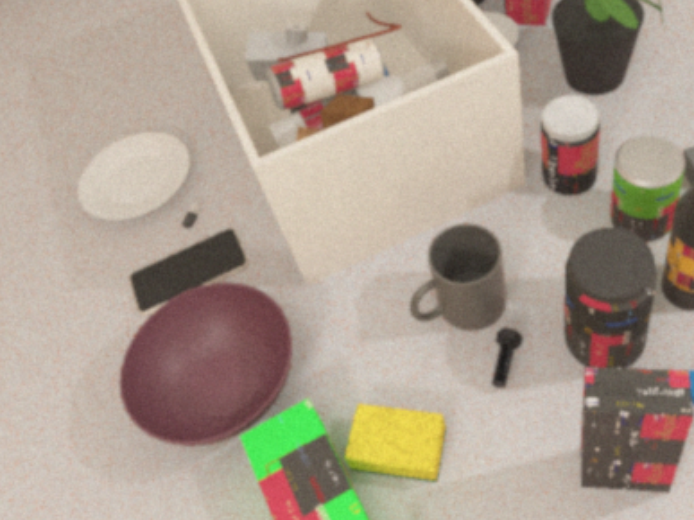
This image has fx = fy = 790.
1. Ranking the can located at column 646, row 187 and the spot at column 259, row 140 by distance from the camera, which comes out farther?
The spot at column 259, row 140.
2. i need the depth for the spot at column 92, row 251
About 42.2 inches.
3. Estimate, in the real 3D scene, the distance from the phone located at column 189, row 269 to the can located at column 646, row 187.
About 21.9 inches.
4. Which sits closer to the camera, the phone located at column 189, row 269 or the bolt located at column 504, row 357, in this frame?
The bolt.
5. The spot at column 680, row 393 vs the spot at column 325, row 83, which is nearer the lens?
The spot at column 680, row 393.
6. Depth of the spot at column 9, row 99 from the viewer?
About 51.0 inches.
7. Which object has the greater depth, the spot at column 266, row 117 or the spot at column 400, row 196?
The spot at column 266, row 117.
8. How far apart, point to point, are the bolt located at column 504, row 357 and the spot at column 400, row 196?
About 8.6 inches.
